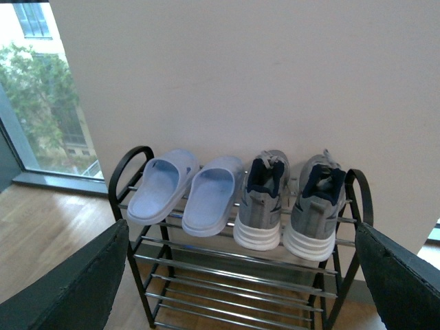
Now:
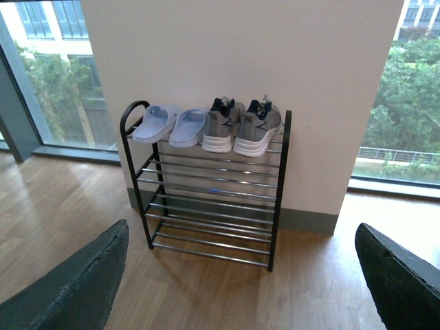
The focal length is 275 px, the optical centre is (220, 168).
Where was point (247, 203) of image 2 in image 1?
hidden
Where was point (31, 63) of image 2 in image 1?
[28, 63]
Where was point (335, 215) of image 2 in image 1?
hidden
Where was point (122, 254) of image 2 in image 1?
on the gripper
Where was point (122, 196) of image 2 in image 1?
hidden
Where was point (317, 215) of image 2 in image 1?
hidden
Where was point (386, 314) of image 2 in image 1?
on the gripper
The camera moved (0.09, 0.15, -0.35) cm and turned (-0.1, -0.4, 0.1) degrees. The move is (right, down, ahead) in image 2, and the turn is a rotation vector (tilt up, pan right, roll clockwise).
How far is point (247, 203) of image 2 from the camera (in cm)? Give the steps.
In image 1: hidden, so can't triangulate
Depth by eye ~ 110.9 cm
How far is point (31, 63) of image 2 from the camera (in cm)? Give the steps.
In image 1: (28, 63)
Lens distortion: small
Without the rotation = (28, 63) rotated by (0.1, 0.4, -0.1) degrees = (31, 63)
Disparity in x = 31 - 31 = 0 px, too small to triangulate
Depth by eye ~ 150.7 cm
